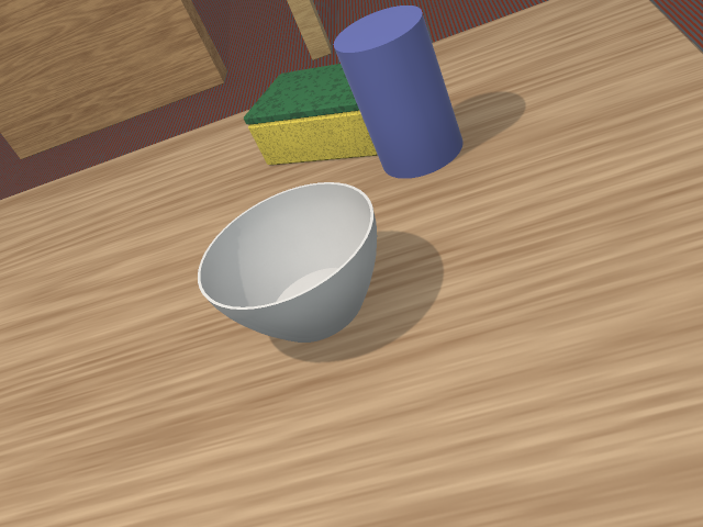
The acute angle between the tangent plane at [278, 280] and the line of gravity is 33 degrees.
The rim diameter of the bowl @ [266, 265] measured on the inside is 8.6 cm.
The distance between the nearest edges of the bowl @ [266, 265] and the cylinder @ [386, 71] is 6.2 cm.
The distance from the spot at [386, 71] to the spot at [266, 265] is 12.0 cm.
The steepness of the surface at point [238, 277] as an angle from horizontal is 65 degrees.
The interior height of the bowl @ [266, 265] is 4.1 cm.
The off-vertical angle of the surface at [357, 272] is 17 degrees.
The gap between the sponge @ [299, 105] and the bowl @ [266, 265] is 8.9 cm.
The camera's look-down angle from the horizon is 36 degrees.
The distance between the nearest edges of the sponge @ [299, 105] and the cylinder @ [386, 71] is 0.4 cm.
